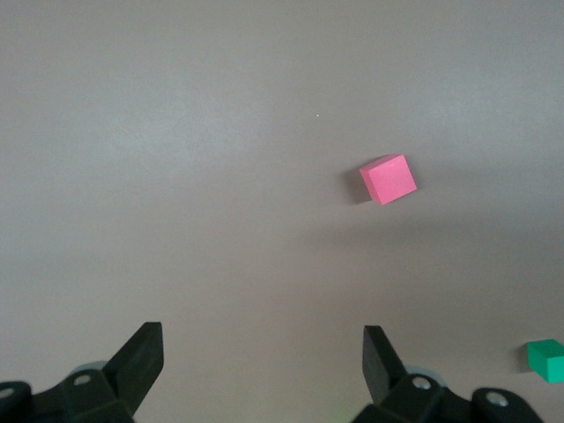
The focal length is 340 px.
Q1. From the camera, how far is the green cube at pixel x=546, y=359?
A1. approx. 592 millimeters

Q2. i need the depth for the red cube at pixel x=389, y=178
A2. approx. 524 millimeters

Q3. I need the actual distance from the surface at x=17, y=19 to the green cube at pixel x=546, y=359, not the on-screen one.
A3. approx. 1048 millimeters

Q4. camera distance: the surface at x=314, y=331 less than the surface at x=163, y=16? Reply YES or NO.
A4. NO

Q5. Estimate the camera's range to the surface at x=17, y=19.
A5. approx. 541 millimeters

